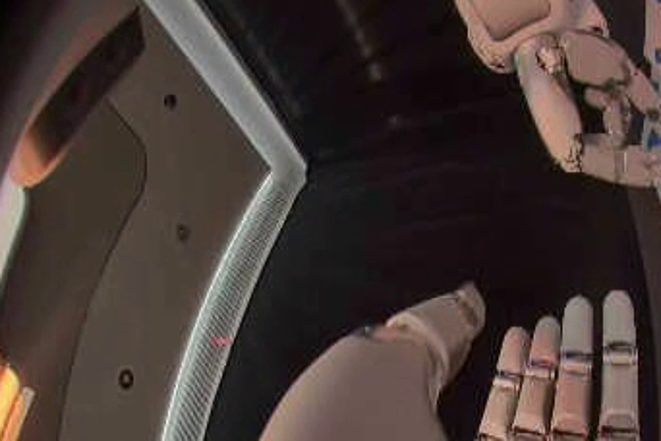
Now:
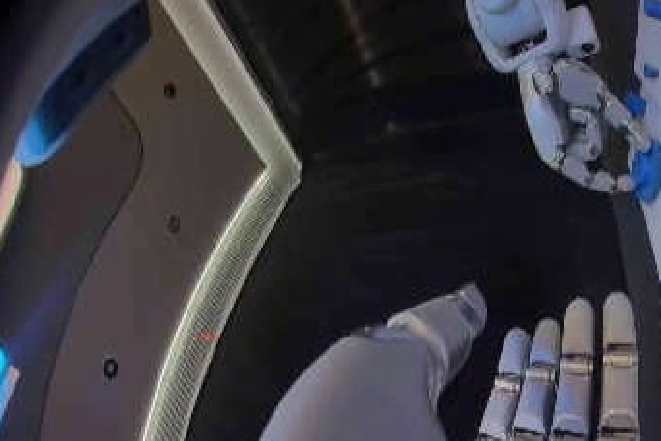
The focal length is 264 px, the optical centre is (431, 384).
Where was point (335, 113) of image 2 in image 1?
[337, 111]
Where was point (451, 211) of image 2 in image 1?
[459, 204]
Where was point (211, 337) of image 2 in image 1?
[225, 341]
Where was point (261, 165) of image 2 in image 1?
[266, 167]
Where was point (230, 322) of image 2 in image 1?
[242, 324]
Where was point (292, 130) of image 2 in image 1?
[295, 131]
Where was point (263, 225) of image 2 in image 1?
[271, 227]
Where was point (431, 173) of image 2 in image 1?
[437, 165]
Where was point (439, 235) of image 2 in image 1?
[448, 228]
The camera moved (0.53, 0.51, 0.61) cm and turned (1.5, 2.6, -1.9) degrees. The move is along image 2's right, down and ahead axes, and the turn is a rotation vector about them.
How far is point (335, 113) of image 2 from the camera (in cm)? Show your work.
Match in image 1: (337, 111)
Lens distortion: too large to triangulate
Estimated depth ≈ 123.8 cm
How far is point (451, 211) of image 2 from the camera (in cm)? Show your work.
Match in image 1: (459, 204)
Lens distortion: too large to triangulate
Estimated depth ≈ 84.5 cm
